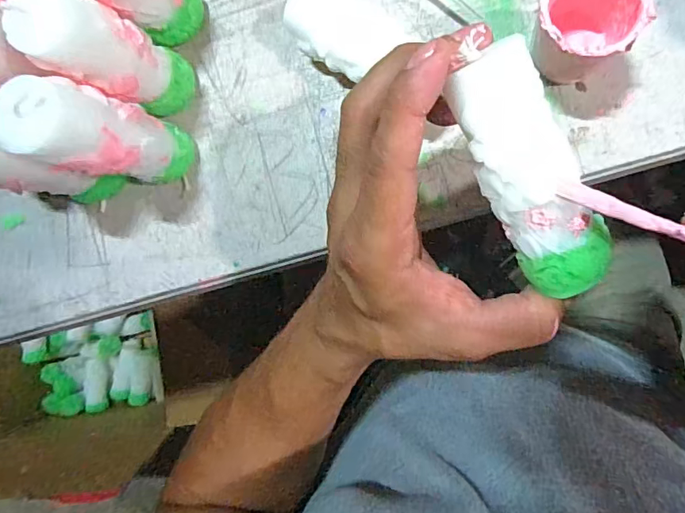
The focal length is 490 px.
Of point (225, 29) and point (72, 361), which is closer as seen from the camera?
point (225, 29)

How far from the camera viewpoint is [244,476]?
0.336 meters

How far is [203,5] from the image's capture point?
325 mm

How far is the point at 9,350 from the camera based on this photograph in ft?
3.540

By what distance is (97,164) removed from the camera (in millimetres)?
267

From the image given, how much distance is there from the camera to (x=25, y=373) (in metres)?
1.141

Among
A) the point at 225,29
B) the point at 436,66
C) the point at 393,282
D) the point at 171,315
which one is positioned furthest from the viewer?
the point at 171,315

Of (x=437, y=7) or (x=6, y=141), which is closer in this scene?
(x=6, y=141)

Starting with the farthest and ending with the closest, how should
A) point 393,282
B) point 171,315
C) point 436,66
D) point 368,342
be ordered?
point 171,315 > point 368,342 > point 393,282 > point 436,66

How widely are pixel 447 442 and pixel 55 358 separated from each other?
3.589 ft

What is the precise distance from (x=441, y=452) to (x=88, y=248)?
0.266 m

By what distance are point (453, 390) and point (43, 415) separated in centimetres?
113.9

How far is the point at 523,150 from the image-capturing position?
0.598 feet

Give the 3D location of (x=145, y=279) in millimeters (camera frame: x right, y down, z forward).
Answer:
(-130, 13, 350)

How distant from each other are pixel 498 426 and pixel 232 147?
24.0cm

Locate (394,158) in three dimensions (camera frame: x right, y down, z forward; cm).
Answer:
(1.9, -3.6, 17.4)

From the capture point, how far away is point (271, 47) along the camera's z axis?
0.318m

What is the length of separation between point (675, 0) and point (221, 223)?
311mm

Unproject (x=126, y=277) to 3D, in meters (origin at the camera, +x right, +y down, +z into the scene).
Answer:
(-0.143, 0.011, 0.353)

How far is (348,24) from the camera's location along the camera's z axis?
273 millimetres

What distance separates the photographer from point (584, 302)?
1.514ft

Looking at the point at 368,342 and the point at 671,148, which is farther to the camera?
the point at 671,148

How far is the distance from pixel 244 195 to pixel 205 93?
0.243ft
